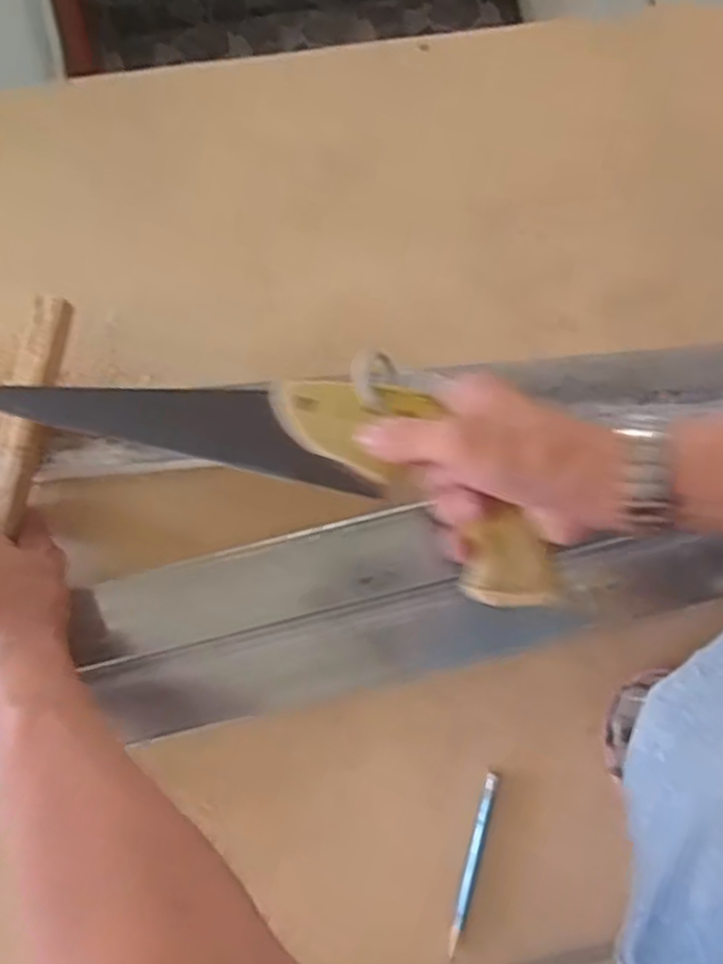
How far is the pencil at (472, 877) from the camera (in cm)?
47.3
